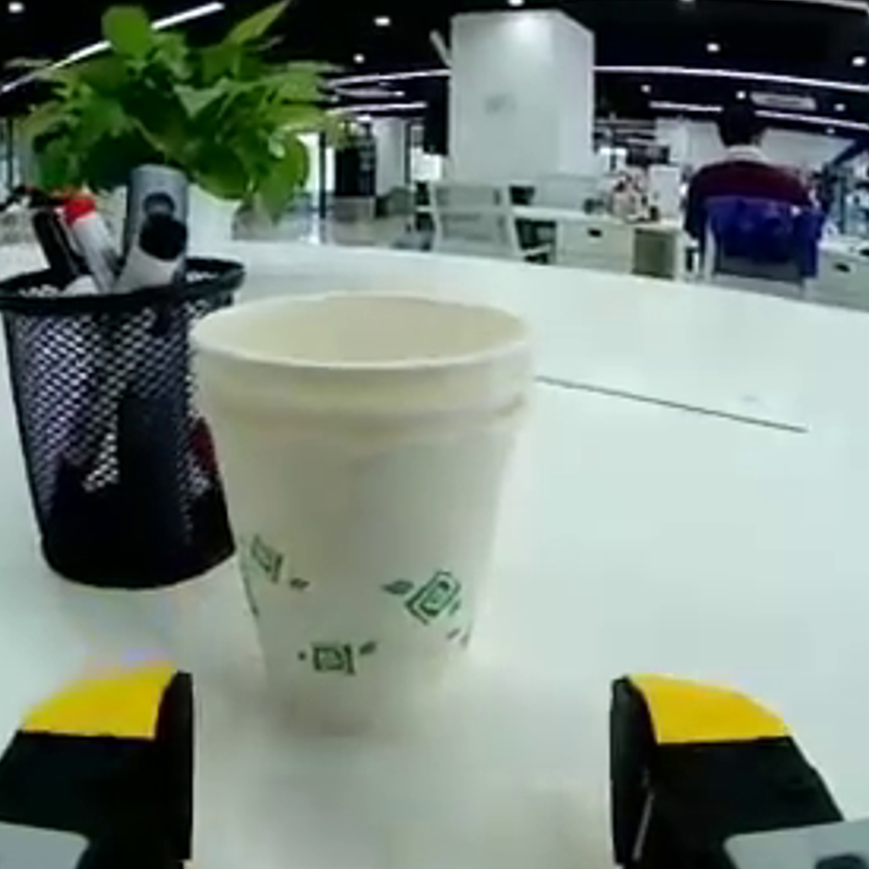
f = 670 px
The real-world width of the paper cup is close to 5.5 centimeters.
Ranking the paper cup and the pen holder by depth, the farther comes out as the pen holder.
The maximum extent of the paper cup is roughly 10.8 centimeters.
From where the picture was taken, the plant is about 61.2 centimeters away.
